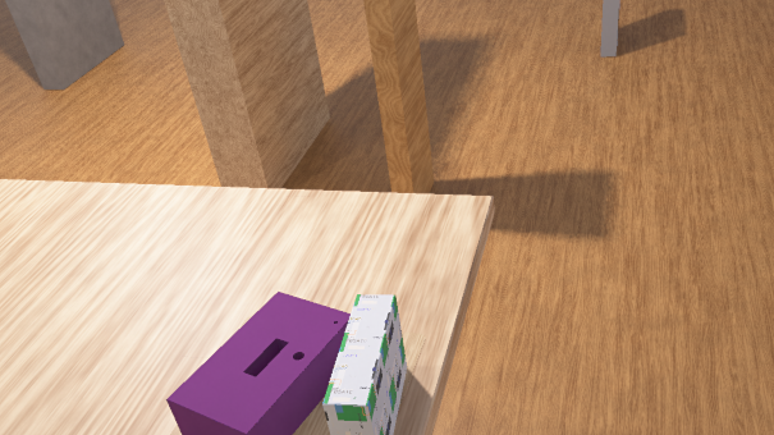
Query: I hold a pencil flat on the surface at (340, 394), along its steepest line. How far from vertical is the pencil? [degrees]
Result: 90
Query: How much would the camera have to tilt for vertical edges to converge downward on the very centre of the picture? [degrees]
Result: 57
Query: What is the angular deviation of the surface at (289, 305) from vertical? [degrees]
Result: 90
